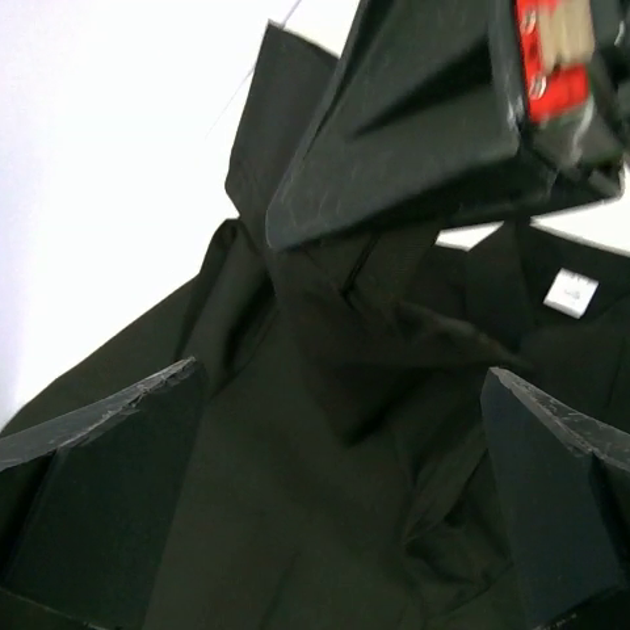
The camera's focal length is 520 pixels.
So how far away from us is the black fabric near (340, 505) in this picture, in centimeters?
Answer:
40 cm
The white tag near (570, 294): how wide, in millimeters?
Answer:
33 mm
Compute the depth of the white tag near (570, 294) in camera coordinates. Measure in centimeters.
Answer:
42 cm
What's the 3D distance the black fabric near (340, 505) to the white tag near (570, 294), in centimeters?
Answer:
25 cm
